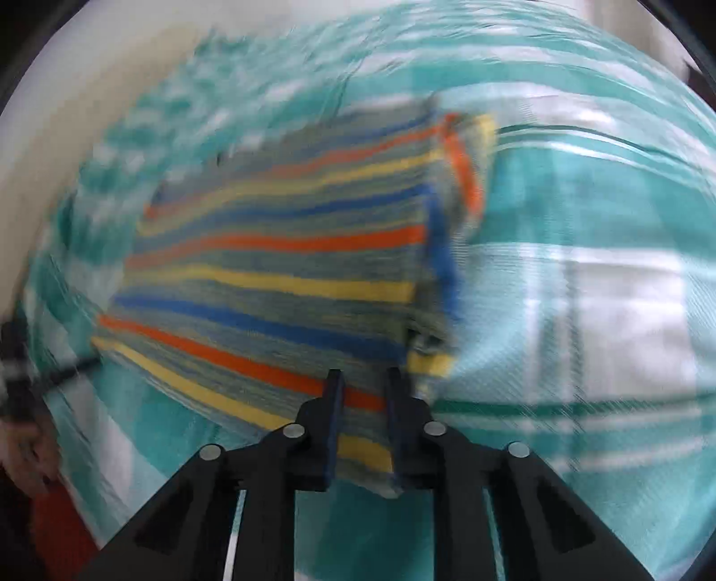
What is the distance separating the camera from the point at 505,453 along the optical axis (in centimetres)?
6.4

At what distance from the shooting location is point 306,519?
93 mm

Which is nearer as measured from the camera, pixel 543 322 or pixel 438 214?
pixel 543 322

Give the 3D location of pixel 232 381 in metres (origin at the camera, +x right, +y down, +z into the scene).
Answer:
(-0.069, 0.040, 0.132)

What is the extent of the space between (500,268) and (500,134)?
3.97 inches

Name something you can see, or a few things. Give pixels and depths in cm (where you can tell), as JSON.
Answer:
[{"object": "bedspread", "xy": [582, 291], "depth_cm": 9.3}, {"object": "garment", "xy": [278, 277], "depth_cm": 15.0}, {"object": "pale wall", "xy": [90, 90]}]

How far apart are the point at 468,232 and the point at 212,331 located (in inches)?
6.14

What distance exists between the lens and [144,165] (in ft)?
1.46

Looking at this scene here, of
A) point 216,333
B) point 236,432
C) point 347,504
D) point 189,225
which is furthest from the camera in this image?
point 189,225

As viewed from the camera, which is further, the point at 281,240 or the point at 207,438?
the point at 281,240

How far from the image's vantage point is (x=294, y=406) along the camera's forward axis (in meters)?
0.12

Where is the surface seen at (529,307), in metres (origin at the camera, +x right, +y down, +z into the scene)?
(0.071, 0.000, 0.101)

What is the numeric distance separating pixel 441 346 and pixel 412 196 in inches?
3.24

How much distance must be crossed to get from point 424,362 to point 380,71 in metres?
0.32

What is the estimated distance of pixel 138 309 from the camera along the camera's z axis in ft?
0.68

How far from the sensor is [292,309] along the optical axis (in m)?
0.14

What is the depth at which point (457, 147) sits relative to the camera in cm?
13.8

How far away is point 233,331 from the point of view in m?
0.15
